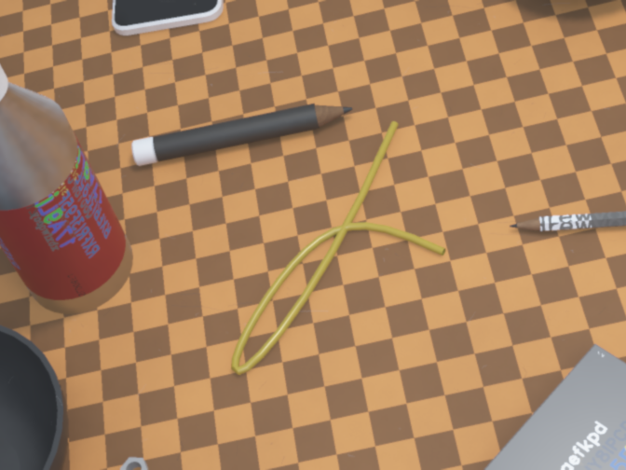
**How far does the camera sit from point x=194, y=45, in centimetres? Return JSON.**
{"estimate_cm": 84.5}

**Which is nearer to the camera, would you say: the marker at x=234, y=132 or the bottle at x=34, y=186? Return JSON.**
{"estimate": "bottle"}

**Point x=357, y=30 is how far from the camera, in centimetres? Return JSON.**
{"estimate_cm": 82.7}

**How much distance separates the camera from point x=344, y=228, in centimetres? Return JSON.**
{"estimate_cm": 73.6}

